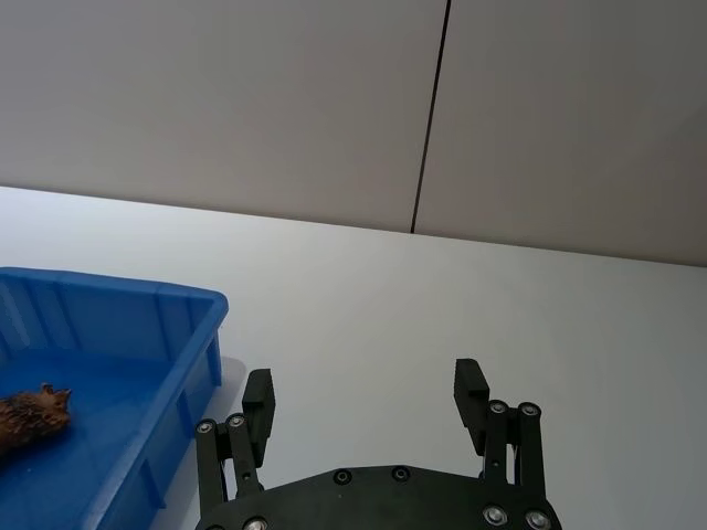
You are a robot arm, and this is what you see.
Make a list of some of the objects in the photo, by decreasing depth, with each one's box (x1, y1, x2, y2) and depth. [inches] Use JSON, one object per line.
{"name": "blue plastic bin", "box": [0, 268, 228, 530], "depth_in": 13.3}
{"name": "brown animal figurine", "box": [0, 383, 71, 457], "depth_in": 10.3}

